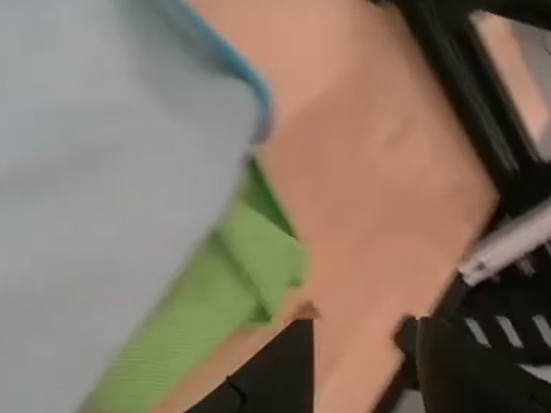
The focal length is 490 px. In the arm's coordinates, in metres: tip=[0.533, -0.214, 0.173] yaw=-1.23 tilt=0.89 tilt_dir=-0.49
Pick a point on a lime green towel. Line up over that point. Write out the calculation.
Lime green towel: pixel (224, 296)
Going straight down, the gripper lands at: (132, 350)
Offset right in the image ≈ 0.044 m
Offset up in the image ≈ 0.027 m
Image right, in the arm's axes = (cos(yaw), sin(yaw)) = (cos(-1.23), sin(-1.23)) = (0.334, -0.942)
Image up, in the arm's axes = (-sin(yaw), cos(yaw)) = (0.942, 0.334)
Move = offset right * image right + offset up * image up = 0.044 * (0.334, -0.942) + 0.027 * (0.942, 0.334) = (0.040, -0.032) m
Target = tip + move = (0.533, -0.214) + (0.040, -0.032) = (0.573, -0.246) m
Length of the move = sqrt(0.040^2 + (-0.032)^2) = 0.051 m
Already lined up (within 0.02 m)? 0.051 >= 0.02, so no
